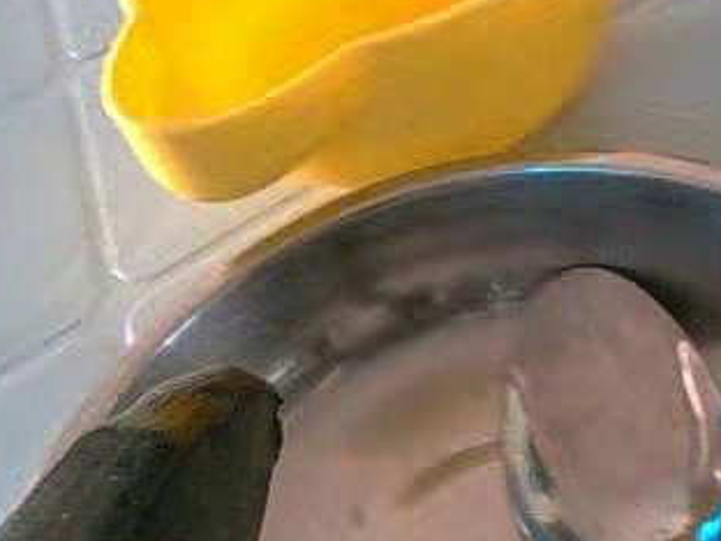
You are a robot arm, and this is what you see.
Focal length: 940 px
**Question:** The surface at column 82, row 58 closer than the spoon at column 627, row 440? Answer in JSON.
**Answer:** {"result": false}

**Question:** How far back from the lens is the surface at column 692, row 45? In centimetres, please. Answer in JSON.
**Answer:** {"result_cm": 24.0}

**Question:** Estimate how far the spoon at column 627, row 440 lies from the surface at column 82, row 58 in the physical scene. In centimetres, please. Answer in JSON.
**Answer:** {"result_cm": 22.2}

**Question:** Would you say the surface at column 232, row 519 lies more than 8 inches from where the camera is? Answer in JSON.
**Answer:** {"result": false}

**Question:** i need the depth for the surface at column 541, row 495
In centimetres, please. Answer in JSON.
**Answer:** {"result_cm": 15.3}

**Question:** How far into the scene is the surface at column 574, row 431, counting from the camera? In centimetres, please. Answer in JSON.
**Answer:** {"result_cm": 15.8}

